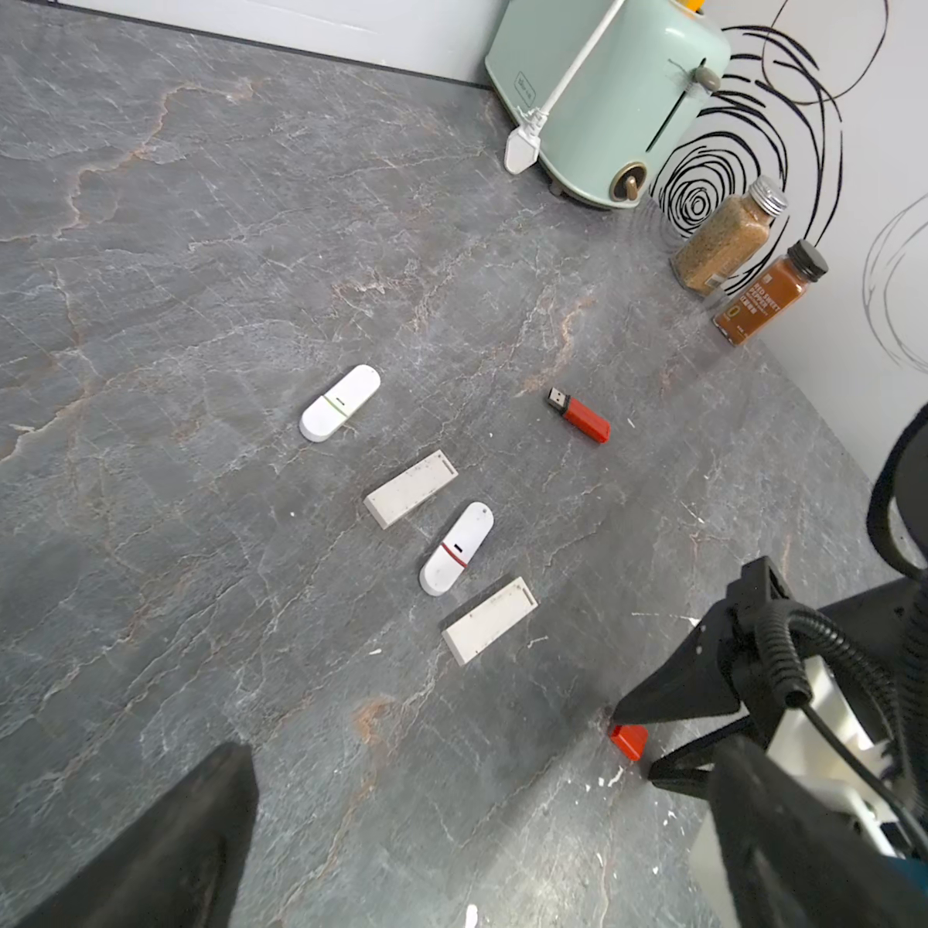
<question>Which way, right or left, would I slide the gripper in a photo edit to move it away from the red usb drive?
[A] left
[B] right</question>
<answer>[A] left</answer>
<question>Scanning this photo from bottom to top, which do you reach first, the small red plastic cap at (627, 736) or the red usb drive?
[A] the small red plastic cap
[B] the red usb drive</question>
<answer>[A] the small red plastic cap</answer>
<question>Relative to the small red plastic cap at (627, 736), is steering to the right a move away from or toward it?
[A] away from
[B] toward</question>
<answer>[B] toward</answer>
